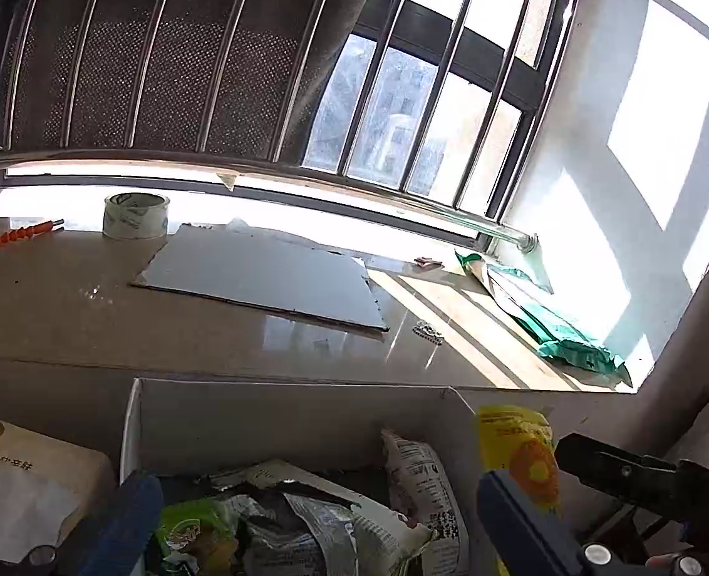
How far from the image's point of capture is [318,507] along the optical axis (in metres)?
0.239

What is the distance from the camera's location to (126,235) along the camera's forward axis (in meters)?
0.445

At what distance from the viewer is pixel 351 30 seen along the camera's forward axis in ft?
1.899

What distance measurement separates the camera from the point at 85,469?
0.195m

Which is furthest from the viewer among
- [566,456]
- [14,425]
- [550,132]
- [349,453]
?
[550,132]

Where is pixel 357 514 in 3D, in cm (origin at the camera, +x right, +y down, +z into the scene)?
(0.5, 15.7, 23.6)

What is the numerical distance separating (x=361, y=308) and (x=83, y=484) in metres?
0.336

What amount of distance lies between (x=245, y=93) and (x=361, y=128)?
21.5cm

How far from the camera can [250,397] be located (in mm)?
281

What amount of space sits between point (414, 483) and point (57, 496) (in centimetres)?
28.4

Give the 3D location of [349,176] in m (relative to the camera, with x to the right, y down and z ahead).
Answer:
(-0.007, -0.209, 0.700)

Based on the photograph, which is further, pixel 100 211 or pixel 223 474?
pixel 100 211

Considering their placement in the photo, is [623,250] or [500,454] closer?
[500,454]

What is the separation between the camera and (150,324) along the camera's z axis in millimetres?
308

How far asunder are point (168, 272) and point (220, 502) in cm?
25.5

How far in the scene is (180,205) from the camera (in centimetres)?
62.1

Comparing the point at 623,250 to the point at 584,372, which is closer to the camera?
the point at 584,372

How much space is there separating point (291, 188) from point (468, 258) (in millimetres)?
382

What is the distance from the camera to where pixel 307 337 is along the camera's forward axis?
1.198ft

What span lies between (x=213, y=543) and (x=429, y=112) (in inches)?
28.78

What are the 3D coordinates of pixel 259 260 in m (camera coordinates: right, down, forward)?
(-0.120, -0.037, 0.486)

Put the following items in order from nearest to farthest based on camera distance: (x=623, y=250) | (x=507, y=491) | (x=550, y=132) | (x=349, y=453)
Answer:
(x=507, y=491), (x=349, y=453), (x=623, y=250), (x=550, y=132)

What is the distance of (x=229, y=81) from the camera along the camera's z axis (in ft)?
1.840
